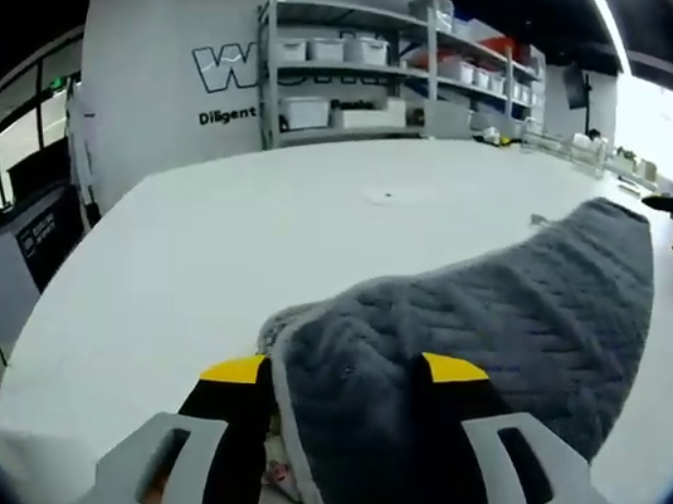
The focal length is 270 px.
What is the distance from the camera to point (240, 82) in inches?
76.07

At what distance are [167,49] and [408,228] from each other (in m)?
2.568

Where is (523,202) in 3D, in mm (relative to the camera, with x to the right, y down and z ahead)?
(300, -76, 347)

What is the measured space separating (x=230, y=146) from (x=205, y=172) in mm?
1889

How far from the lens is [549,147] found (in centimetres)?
98.8

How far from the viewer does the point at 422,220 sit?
0.956 feet

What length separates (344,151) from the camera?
70.3cm

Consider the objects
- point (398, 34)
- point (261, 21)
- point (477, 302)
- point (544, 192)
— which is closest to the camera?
point (477, 302)

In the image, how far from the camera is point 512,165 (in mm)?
628

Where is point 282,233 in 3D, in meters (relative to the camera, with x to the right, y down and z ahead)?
(-0.056, -0.019, 0.273)

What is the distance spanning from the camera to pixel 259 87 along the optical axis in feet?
6.598

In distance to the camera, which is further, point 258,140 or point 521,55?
point 521,55

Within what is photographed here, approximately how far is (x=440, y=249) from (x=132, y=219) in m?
0.447

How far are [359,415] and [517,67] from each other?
4.418m

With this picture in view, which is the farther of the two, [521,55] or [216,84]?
[521,55]

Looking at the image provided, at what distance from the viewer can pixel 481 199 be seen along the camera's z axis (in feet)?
1.175

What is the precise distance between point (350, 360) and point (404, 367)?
0.073ft

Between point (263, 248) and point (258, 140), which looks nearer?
point (263, 248)

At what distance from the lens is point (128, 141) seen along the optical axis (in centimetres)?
161.7

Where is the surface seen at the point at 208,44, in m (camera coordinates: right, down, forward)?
(-1.146, -1.804, 1.608)

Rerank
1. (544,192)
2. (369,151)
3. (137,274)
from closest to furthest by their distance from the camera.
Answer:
(137,274), (544,192), (369,151)

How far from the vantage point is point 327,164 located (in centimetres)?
56.2

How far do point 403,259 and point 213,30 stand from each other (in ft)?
8.642
